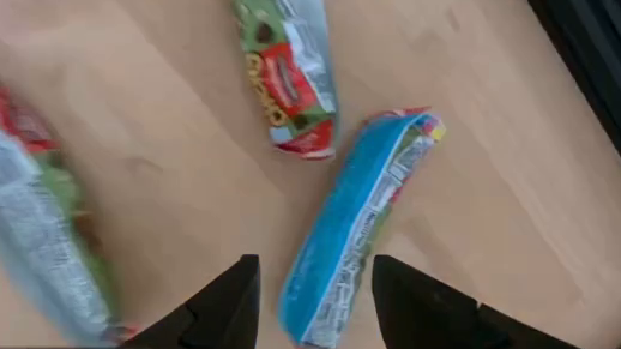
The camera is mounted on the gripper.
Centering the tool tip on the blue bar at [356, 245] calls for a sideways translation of 22 mm to the right.
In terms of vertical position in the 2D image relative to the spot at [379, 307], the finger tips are further up.
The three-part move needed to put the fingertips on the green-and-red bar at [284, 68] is 8 mm to the left, 51 mm up and 66 mm forward.
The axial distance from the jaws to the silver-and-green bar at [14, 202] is 44 mm.
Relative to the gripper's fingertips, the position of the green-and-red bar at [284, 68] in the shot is higher.
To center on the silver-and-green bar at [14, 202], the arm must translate left.
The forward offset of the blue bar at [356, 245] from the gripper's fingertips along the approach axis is 50 mm.
